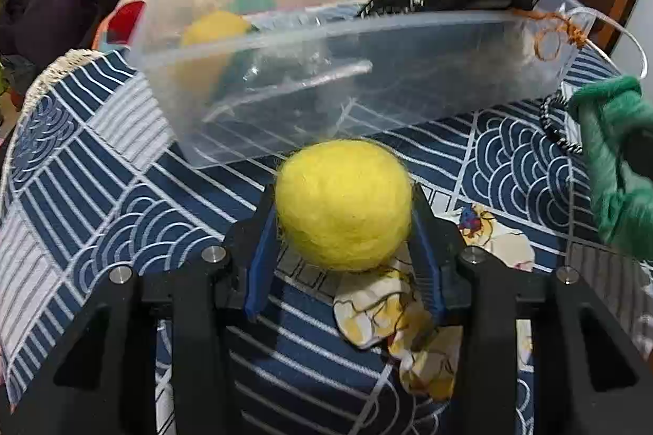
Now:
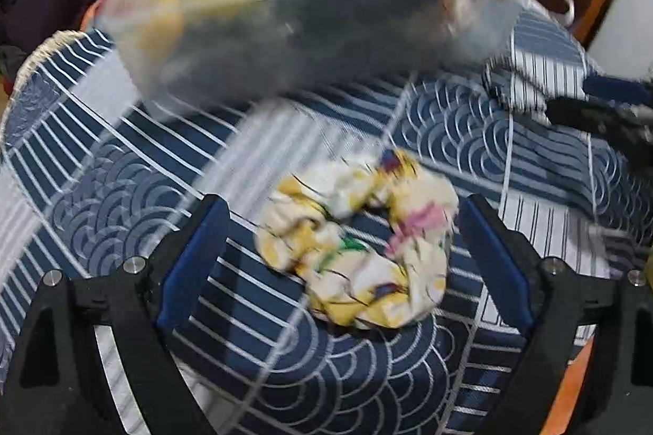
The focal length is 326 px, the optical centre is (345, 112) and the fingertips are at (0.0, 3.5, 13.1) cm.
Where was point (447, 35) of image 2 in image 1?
[511, 75]
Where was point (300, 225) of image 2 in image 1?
[388, 300]
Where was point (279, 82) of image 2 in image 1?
[336, 125]
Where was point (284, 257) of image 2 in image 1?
[369, 334]
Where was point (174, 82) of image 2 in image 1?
[216, 125]
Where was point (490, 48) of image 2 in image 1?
[546, 86]
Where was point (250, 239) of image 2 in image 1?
[328, 313]
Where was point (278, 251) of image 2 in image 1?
[361, 327]
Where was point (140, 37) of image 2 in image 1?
[180, 76]
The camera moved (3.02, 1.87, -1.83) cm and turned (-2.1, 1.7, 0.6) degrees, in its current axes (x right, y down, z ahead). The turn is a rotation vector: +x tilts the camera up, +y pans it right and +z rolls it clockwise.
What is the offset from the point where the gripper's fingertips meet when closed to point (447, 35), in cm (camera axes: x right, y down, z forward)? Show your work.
In image 1: (511, 75)
Lens distortion: too large to triangulate
Estimated depth ≈ 19.7 cm
Right of the camera ≈ 6.5 cm
Down from the camera ≈ -4.9 cm
Offset = (right, down, depth) - fingertips = (6.5, -4.9, 19.7) - (0.0, 3.5, 13.1) = (6.5, -8.4, 6.6) cm
Between the fingers? no
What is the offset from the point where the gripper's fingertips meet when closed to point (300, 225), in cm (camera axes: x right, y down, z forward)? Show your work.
In image 1: (388, 300)
Lens distortion: too large to triangulate
Estimated depth ≈ 12.4 cm
Right of the camera ≈ -1.8 cm
Down from the camera ≈ 4.6 cm
Offset = (right, down, depth) - fingertips = (-1.8, 4.6, 12.4) - (0.0, 3.5, 13.1) = (-1.8, 1.1, -0.7) cm
Between the fingers? yes
